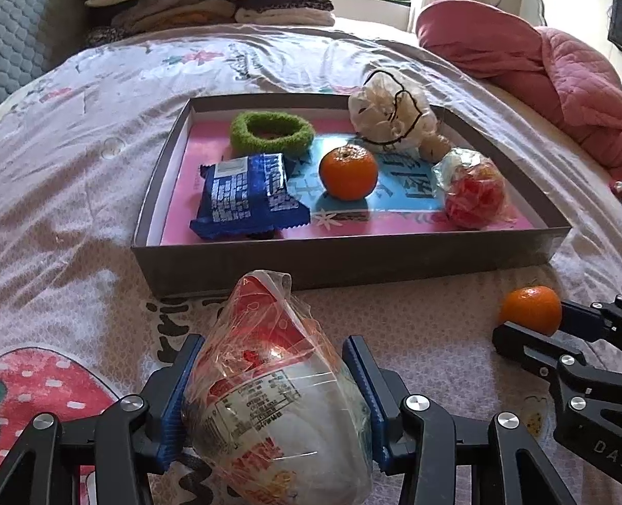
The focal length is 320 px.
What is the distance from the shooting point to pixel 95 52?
1.876 ft

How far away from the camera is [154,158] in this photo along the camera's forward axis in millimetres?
244

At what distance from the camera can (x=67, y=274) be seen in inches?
5.96

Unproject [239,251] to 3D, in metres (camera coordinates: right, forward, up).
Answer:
(-0.033, 0.141, 0.000)

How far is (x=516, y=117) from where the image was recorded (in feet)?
1.411

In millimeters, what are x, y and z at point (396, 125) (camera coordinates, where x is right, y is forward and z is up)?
(82, 274, 119)

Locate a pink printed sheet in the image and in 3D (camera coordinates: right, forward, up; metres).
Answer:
(27, 215), at (-0.222, 0.174, 0.032)

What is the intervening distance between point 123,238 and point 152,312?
0.061 m

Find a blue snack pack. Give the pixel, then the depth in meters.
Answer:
(248,196), 0.172 meters

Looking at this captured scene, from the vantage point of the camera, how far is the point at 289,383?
6.9 centimetres

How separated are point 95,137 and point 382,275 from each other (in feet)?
1.026

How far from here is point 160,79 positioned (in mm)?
389

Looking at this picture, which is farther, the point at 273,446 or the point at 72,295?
the point at 72,295

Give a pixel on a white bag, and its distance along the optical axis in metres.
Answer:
(391, 116), 0.279 metres

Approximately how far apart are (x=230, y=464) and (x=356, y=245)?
11.2cm

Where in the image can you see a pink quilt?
[564, 79]

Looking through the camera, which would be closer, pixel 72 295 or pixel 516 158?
pixel 72 295

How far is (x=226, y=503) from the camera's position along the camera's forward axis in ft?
0.289

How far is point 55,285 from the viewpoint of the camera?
0.144 metres

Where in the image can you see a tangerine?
(348, 173)

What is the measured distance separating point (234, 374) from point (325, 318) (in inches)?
3.39

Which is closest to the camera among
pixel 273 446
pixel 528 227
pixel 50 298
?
pixel 273 446

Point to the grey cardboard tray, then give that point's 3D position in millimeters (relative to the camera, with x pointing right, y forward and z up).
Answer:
(334, 261), at (12, 157, -4)
